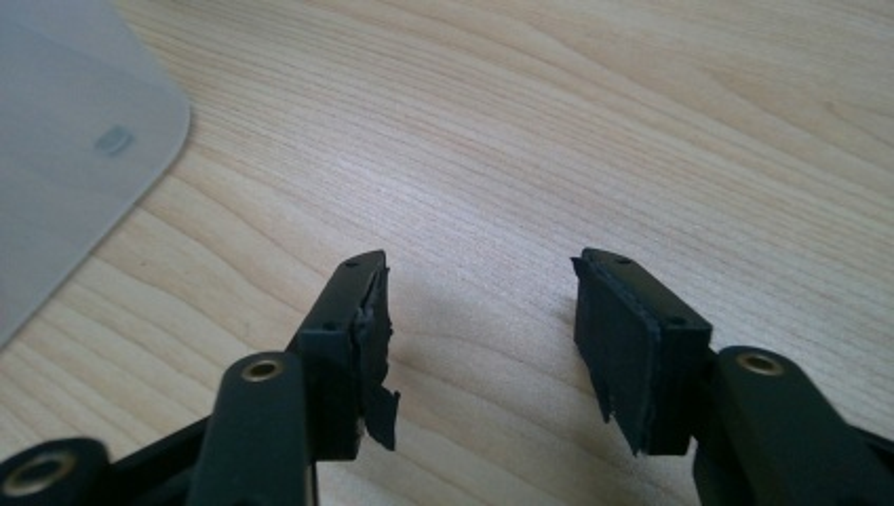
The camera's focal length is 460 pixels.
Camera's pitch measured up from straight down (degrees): 28
